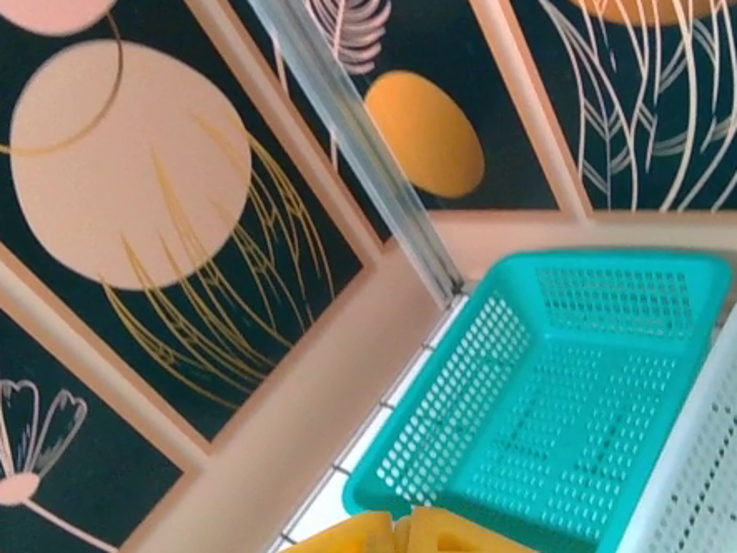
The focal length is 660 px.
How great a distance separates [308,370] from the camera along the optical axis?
85.2cm

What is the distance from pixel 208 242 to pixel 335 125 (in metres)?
0.222

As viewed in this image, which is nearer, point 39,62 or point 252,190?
point 39,62

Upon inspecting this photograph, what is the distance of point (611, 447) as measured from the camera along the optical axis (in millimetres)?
615

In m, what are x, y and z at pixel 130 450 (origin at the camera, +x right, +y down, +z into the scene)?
(-0.258, 0.189, 0.710)

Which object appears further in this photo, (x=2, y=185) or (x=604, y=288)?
(x=604, y=288)

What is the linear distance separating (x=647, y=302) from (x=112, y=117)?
0.574 metres

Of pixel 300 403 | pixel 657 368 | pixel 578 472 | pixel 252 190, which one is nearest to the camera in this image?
pixel 578 472

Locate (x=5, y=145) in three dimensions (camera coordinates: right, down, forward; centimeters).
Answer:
(-33.4, -12.0, 61.6)

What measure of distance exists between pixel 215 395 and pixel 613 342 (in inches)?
17.97

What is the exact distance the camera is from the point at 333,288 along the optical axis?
0.871 meters

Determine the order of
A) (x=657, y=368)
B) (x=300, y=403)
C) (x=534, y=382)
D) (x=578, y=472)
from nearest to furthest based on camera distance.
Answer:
(x=578, y=472) < (x=657, y=368) < (x=534, y=382) < (x=300, y=403)

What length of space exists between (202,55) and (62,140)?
0.589 feet

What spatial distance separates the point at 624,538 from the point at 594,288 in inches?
12.36

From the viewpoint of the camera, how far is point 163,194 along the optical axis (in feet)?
2.354

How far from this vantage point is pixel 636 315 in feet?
2.226

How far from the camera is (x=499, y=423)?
706 mm

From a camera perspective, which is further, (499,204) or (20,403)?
(499,204)

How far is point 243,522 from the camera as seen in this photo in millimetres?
792

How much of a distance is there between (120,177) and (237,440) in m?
0.332

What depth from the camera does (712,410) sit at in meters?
0.494

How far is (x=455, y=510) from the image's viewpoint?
2.133 ft

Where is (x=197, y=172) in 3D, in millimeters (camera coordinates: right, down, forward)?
(-190, -115, 739)
